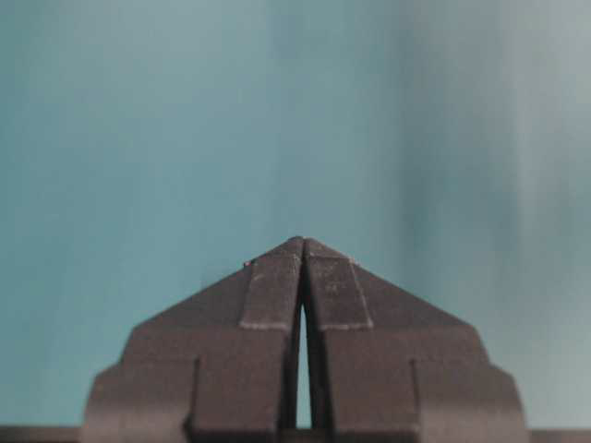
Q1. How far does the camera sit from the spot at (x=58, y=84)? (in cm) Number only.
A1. 33.0

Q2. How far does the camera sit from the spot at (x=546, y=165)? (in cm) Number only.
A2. 33.5

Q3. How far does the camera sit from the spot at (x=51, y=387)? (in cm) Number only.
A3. 29.4

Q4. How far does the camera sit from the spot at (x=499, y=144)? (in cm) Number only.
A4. 33.7

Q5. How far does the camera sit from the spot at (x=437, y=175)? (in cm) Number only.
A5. 33.1

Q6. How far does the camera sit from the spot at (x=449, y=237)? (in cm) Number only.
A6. 32.3

